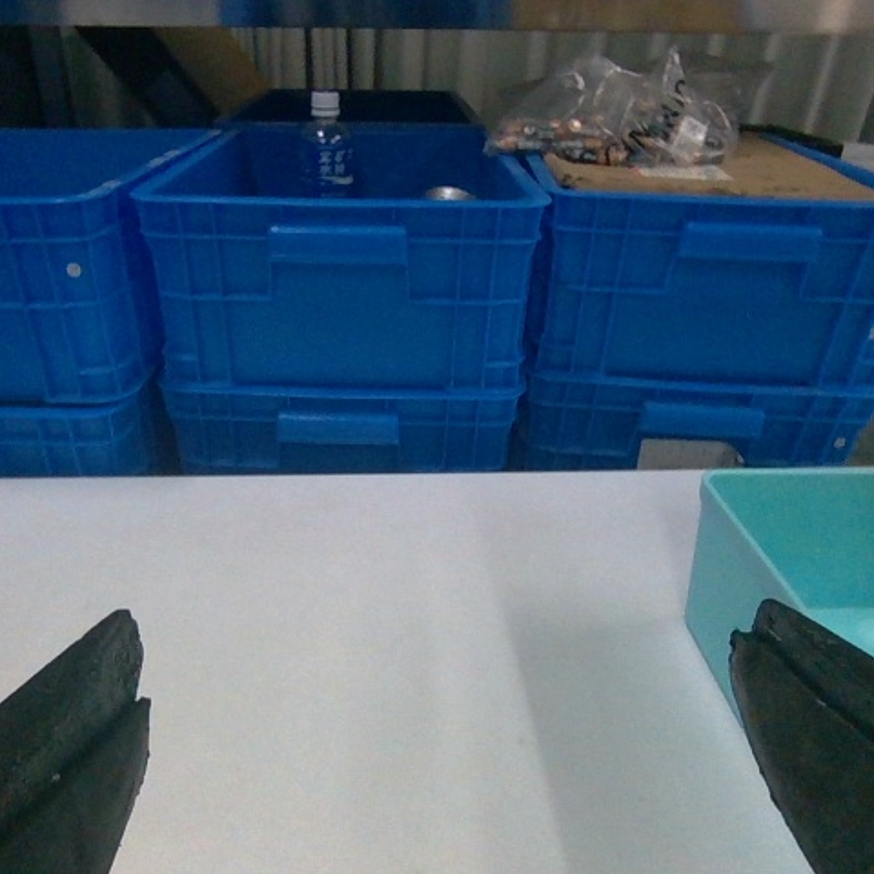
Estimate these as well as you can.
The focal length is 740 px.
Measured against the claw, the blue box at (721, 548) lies right.
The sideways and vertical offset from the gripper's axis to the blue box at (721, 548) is 17.4 cm right and 17.2 cm down.
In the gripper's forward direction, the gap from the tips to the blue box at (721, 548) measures 23.7 cm.
